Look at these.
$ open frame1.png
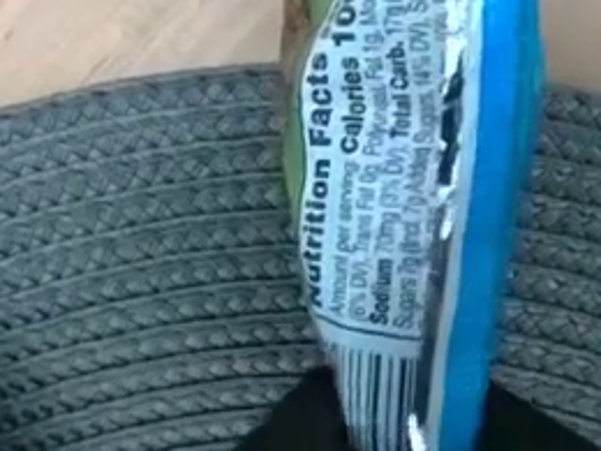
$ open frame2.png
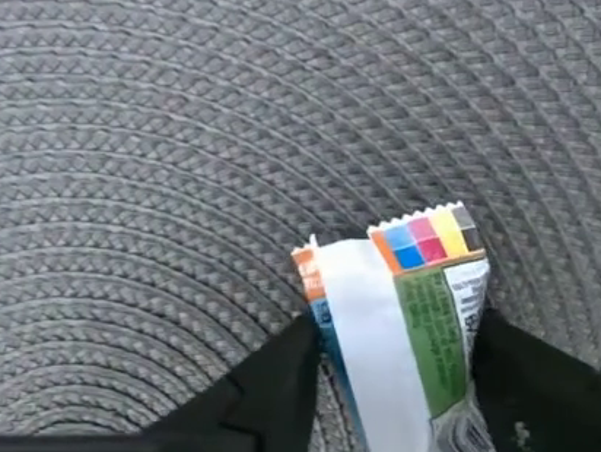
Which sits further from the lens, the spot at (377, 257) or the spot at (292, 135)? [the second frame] The spot at (292, 135)
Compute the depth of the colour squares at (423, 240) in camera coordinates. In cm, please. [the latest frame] 9.1 centimetres
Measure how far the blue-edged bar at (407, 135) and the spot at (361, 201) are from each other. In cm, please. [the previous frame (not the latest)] 0.9 centimetres
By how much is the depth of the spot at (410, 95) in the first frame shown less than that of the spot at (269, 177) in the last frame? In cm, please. 3.5 centimetres
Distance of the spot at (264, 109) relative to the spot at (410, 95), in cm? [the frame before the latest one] 4.4 centimetres
